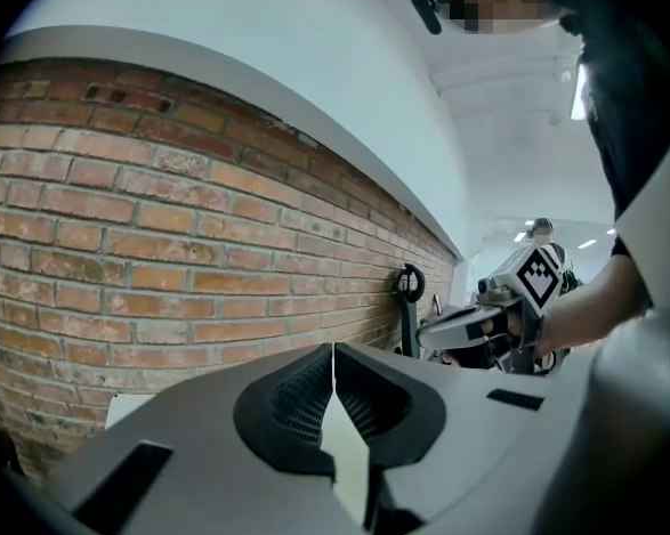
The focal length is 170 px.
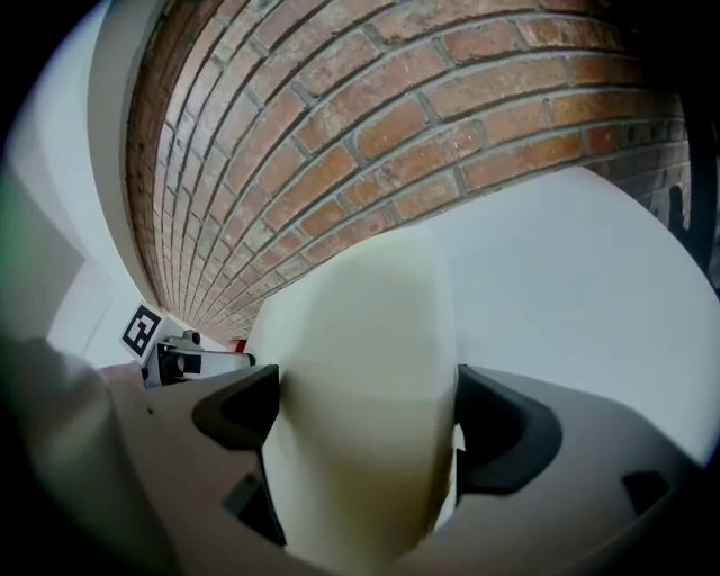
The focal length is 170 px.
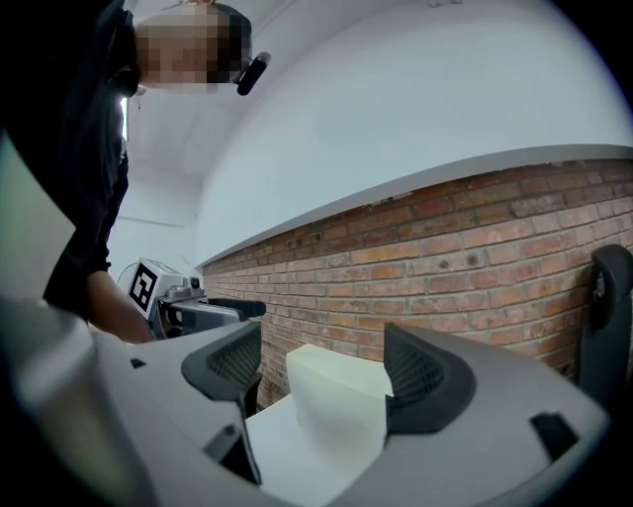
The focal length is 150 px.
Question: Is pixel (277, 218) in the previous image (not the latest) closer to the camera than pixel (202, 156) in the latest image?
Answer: Yes.

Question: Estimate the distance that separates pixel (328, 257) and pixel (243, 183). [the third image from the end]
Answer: 32.0 centimetres.

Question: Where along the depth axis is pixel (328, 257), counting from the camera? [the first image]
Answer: 54.6 centimetres.

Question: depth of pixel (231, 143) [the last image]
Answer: 139.1 centimetres.

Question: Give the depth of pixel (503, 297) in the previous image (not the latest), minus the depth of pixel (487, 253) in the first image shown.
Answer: -374.3 centimetres.

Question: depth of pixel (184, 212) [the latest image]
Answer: 226.7 centimetres.

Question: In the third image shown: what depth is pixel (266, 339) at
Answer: 85.8 centimetres.

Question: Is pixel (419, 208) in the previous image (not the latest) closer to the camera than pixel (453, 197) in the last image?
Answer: Yes.

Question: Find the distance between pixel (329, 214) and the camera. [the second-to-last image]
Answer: 30.7 centimetres.

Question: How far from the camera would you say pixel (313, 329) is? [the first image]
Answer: 53.8 centimetres.

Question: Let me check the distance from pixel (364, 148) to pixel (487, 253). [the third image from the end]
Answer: 542.2 centimetres.

